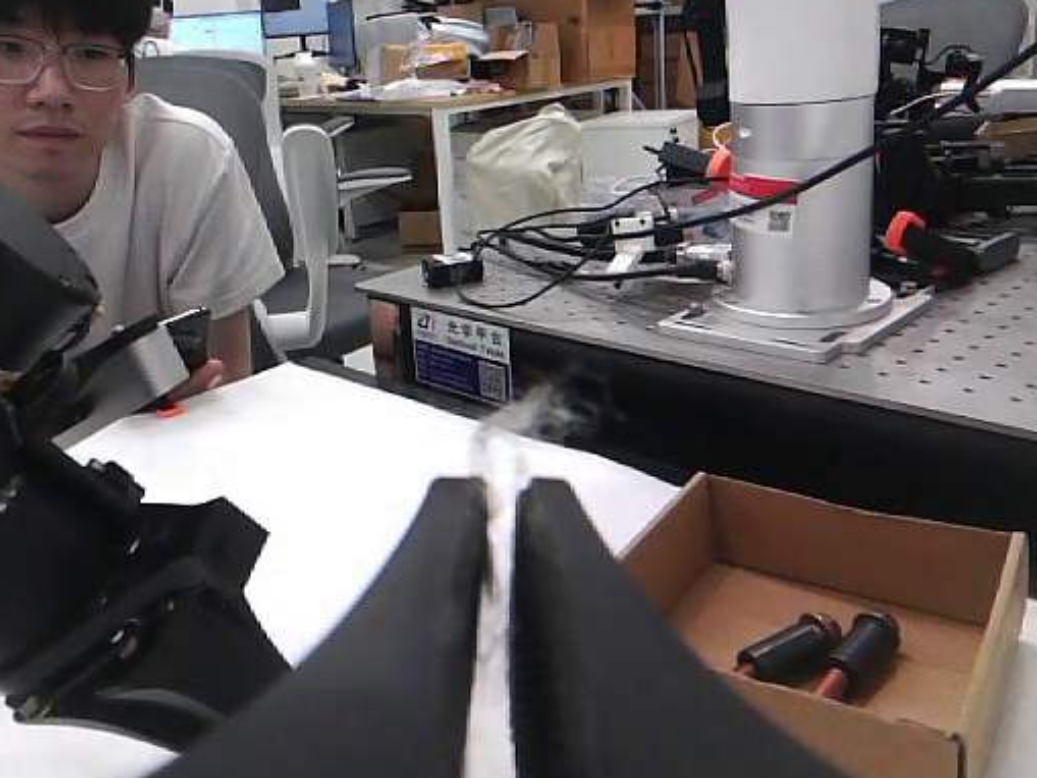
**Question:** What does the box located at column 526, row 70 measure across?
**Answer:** about 250 millimetres

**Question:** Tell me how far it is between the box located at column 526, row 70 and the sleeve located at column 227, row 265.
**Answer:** about 2174 millimetres

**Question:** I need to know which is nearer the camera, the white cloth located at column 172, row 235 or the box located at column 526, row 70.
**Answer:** the white cloth

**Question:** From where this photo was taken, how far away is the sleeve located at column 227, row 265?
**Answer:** about 1052 millimetres

